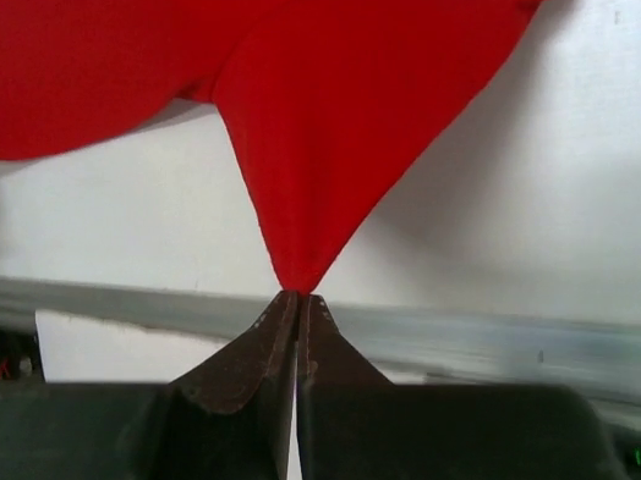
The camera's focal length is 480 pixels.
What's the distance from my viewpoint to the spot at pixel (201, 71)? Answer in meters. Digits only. 0.286
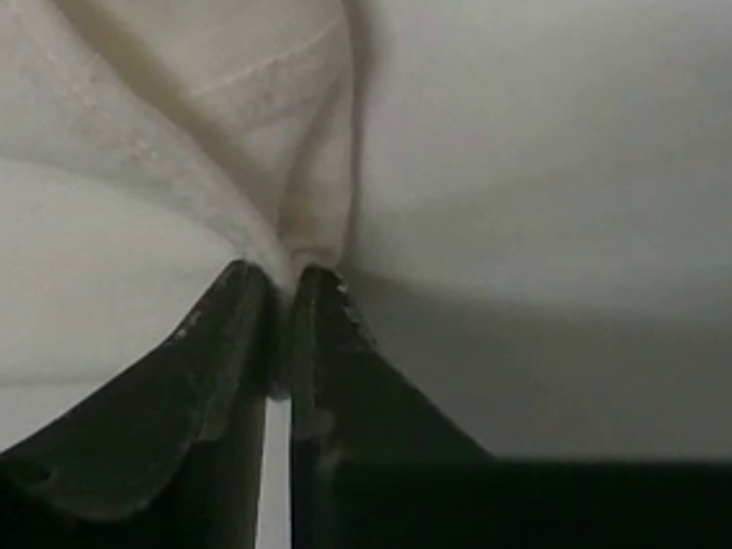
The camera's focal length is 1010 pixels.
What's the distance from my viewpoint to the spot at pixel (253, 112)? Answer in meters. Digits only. 0.149
